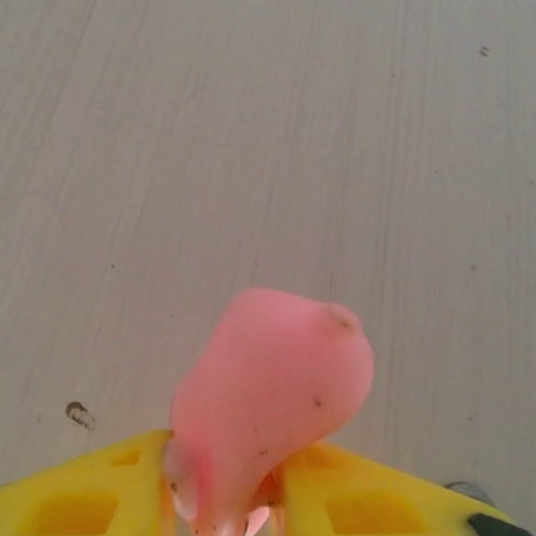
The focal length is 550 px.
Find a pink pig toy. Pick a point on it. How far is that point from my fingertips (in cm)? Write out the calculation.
Where the fingertips would meet: at (222, 460), depth ≈ 9.3 cm
Pink pig toy: at (275, 384), depth ≈ 8.3 cm
Ahead = object depth − fingertip depth = 8.3 − 9.3 = -1.0 cm
Right of the fingertips ≈ 0.8 cm
Down from the fingertips ≈ -1.5 cm
Total distance = √(ahead² + right² + down²) = √((-1.0)² + 0.8² + (-1.5)²) = 2.0 cm
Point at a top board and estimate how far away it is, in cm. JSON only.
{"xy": [123, 122], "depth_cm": 13.7}
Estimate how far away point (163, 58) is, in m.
0.145
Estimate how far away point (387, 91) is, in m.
0.142
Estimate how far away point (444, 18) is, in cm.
15.3
